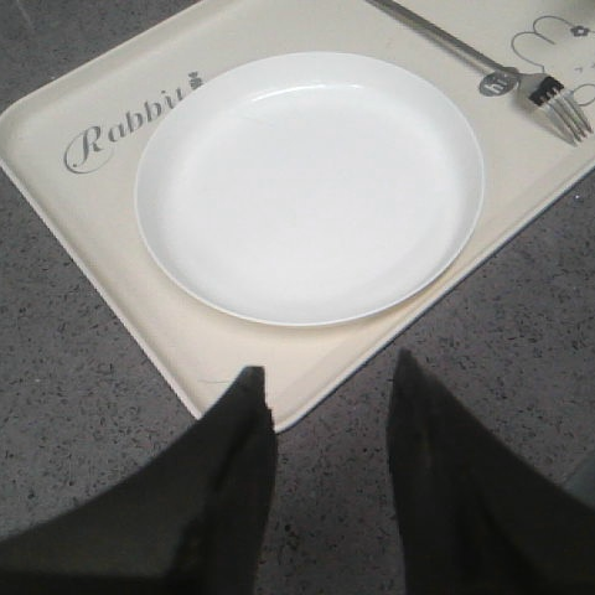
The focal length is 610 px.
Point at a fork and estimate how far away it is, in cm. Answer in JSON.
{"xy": [541, 89], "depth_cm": 35.0}
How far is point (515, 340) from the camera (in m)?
0.290
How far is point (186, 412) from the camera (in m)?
0.281
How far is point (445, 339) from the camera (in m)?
0.292
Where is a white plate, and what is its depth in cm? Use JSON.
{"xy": [309, 189], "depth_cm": 33.9}
